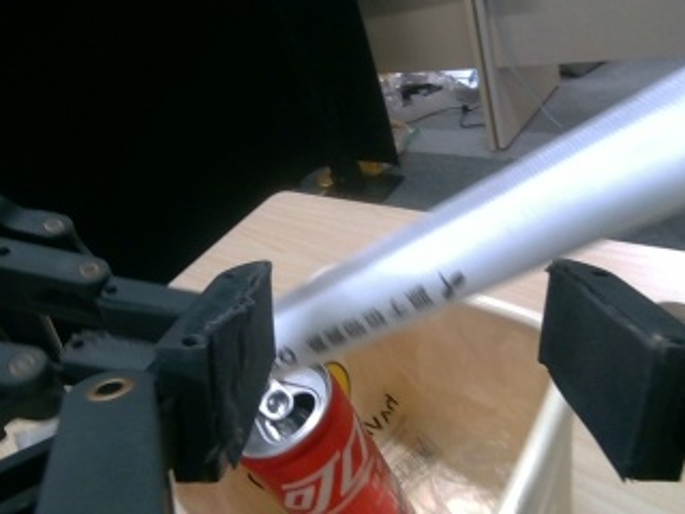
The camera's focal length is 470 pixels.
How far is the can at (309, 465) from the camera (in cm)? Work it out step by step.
True size ≈ 4.9 cm
Edge pixels: (271, 489), (364, 433)
Size in the image = √((364 - 271)² + (489 - 433)²) = 109 px
Depth = focal length × true size / size in the image = 470 × 4.9 / 109 = 21.1 cm
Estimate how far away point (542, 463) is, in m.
0.165
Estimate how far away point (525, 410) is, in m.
0.255
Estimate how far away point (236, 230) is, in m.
0.666
